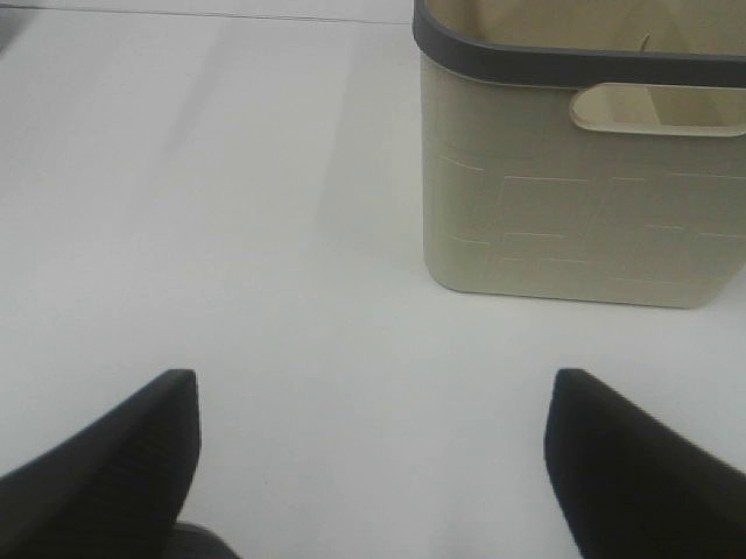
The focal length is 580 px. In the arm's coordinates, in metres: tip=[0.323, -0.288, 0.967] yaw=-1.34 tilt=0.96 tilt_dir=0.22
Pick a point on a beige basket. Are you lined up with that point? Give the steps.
Beige basket: pixel (583, 210)
Spot straight below the gripper: below the picture
Error right in the picture ≈ 0.129 m
Error up in the picture ≈ 0.170 m
Picture right, in the arm's axes = (cos(yaw), sin(yaw)) = (cos(-1.34), sin(-1.34)) = (0.229, -0.973)
Picture up, in the arm's axes = (-sin(yaw), cos(yaw)) = (0.973, 0.229)
Move = error right × picture right + error up × picture up = 0.129 × (0.229, -0.973) + 0.170 × (0.973, 0.229) = (0.195, -0.087) m
New position = tip + move = (0.323, -0.288) + (0.195, -0.087) = (0.518, -0.375) m
Length of the move = √(0.195² + (-0.087)²) = 0.214 m
Lined up (within 0.02 m)? 0.214 ≥ 0.02, so no
